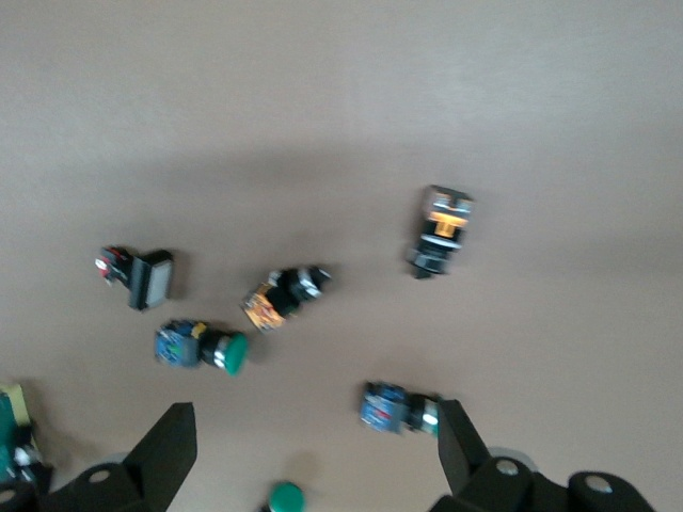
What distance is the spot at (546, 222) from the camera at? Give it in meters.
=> Roughly 0.344m.
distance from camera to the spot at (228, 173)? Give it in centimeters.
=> Looks like 35.3cm.
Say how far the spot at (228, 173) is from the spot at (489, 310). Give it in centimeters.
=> I'd say 26.0cm.
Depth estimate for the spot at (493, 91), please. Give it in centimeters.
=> 31.8cm from the camera.
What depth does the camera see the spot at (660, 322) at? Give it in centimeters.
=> That's 36.2cm.
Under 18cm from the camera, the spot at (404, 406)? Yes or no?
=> No
